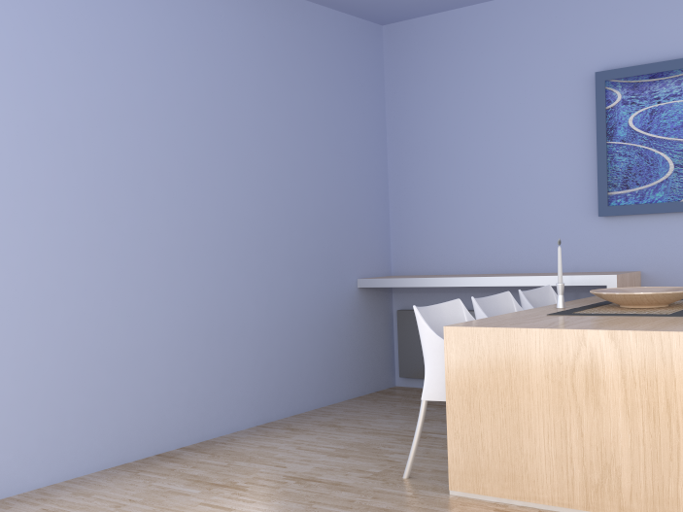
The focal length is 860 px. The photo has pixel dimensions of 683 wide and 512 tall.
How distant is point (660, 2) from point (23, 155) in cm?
382

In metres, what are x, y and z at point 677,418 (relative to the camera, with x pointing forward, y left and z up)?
(3.10, -1.20, -0.58)

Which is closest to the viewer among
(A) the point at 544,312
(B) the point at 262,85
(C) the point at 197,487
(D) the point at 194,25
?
(C) the point at 197,487

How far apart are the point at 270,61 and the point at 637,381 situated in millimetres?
3192

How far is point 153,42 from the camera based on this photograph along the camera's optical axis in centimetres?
463

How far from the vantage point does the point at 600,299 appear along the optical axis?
4.82 m

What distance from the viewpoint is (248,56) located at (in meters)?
5.25

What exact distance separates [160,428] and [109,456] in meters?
0.37

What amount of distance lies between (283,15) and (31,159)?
218 cm

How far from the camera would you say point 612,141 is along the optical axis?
18.0 feet

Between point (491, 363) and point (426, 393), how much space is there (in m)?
0.46

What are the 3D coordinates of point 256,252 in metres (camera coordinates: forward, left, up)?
(5.26, 0.52, 0.02)

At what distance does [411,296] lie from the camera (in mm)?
6429

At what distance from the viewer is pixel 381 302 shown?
639cm

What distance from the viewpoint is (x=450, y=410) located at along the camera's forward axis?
3619 mm

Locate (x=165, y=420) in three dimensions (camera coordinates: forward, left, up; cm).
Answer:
(460, 95, -89)

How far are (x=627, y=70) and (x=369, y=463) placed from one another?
295 cm

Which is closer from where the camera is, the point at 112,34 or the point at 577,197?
the point at 112,34

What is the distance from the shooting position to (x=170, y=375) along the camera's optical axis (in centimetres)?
464

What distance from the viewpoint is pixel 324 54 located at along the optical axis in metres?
5.90

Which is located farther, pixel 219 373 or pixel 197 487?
pixel 219 373

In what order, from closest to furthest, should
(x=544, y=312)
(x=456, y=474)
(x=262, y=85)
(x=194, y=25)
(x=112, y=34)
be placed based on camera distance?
(x=456, y=474)
(x=544, y=312)
(x=112, y=34)
(x=194, y=25)
(x=262, y=85)

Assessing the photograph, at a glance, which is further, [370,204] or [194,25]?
[370,204]
